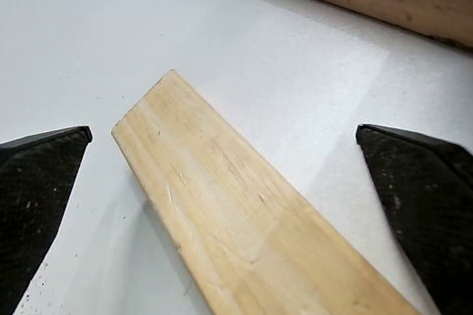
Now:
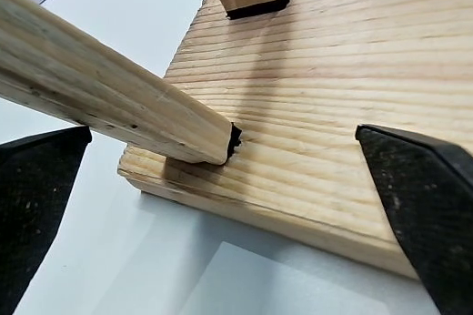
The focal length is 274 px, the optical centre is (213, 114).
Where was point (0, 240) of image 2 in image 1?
on the gripper
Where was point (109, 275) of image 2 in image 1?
[217, 59]
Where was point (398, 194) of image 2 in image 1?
on the gripper
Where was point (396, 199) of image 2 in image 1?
on the gripper
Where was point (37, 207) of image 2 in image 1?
on the gripper
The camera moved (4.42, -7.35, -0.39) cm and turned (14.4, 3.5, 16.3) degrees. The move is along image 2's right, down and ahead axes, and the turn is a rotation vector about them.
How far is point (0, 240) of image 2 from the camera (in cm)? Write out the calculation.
In image 1: it moves with the camera, so can't triangulate
Estimated depth ≈ 5.8 cm
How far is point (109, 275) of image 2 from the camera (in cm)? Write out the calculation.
In image 1: (217, 59)
Lens distortion: small
Corrected for the turn = (217, 59) rotated by (-14.4, -3.5, -16.3) degrees = (195, 131)
Disparity in y = 131 − 275 = -144 px
Pixels from centre = 131 − 114 = 17 px
Depth = (focal length × move down − pixels from centre × move ahead) ÷ disparity = (274 × (-7.35) − 17 × (-0.39)) ÷ (-144) = (-2013.9 − (-6.63)) ÷ (-144) = -2007.27 ÷ (-144) = 13.9 cm
